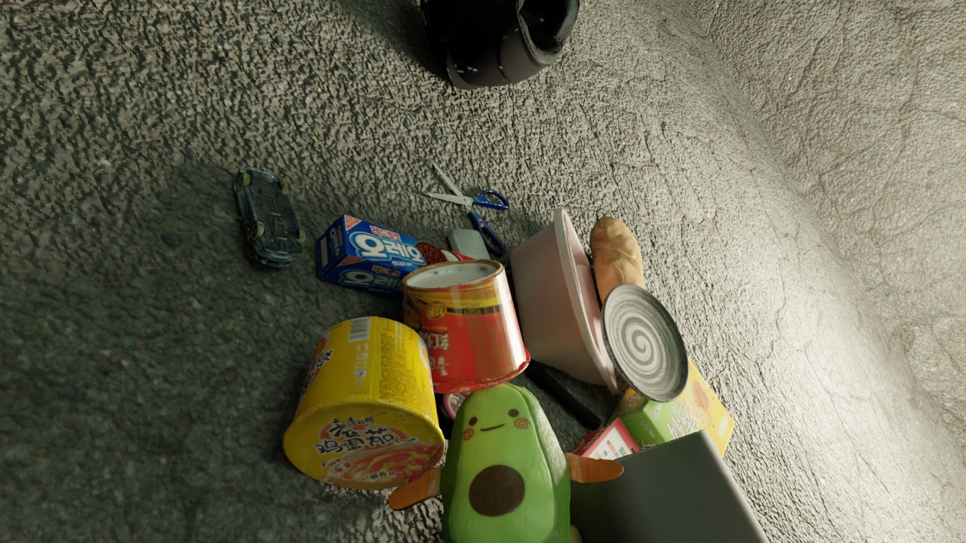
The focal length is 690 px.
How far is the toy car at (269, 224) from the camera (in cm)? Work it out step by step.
Opposite edges: (251, 167), (284, 267)
True span ≈ 10.8 cm
Span in the image = √((284 − 251)² + (267 − 167)²) = 105 px
Depth = focal length × true span / span in the image = 690 × 10.8 / 105 = 71.0 cm
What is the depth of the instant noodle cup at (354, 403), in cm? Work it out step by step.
Opposite edges: (364, 316), (364, 489)
True span ≈ 15.8 cm
Span in the image = 489 − 316 = 173 px
Depth = focal length × true span / span in the image = 690 × 15.8 / 173 = 63.0 cm
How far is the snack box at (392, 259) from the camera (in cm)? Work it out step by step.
Opposite edges: (341, 216), (470, 259)
True span ≈ 15.8 cm
Span in the image = √((470 − 341)² + (259 − 216)²) = 136 px
Depth = focal length × true span / span in the image = 690 × 15.8 / 136 = 80.2 cm
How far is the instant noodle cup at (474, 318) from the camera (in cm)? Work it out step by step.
Opposite edges: (443, 261), (480, 390)
True span ≈ 14.2 cm
Span in the image = √((480 − 443)² + (390 − 261)²) = 134 px
Depth = focal length × true span / span in the image = 690 × 14.2 / 134 = 73.1 cm
